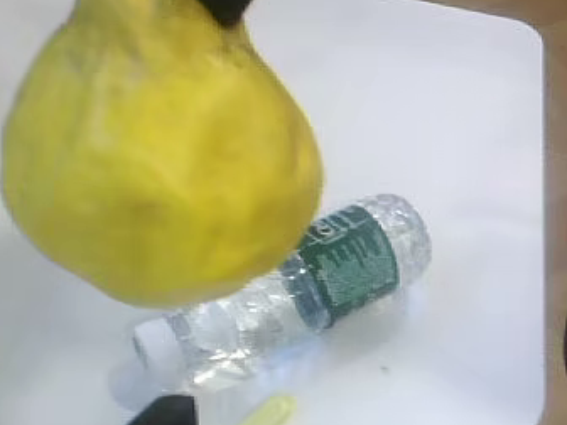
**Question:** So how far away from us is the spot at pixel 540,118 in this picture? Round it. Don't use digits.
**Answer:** Sixty-four centimetres.

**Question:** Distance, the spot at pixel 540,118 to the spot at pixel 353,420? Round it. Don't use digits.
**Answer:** Thirty-one centimetres.

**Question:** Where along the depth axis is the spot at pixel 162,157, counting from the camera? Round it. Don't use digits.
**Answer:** Fifteen centimetres.

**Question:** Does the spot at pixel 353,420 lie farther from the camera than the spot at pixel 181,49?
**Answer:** Yes.

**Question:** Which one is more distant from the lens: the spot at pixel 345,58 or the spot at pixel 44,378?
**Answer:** The spot at pixel 345,58.

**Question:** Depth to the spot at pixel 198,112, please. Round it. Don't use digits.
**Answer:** Fifteen centimetres.

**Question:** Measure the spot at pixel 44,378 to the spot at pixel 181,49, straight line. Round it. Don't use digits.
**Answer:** Thirty-five centimetres.

